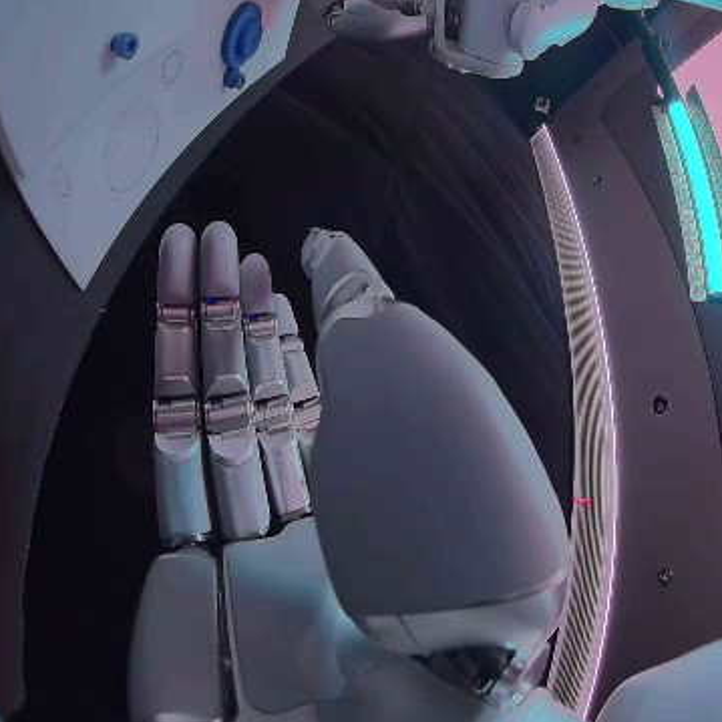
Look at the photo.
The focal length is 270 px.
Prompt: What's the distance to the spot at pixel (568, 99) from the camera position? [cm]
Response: It's about 207.7 centimeters away.

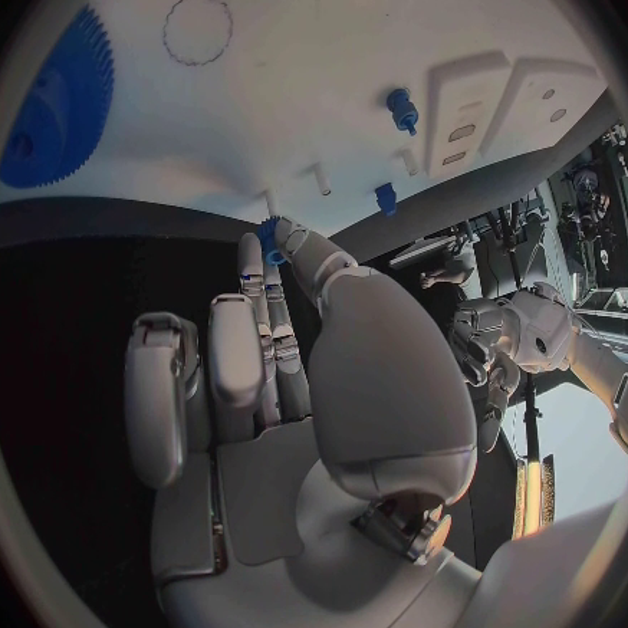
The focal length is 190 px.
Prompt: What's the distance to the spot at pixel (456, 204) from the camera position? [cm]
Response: It's about 28.8 centimeters away.

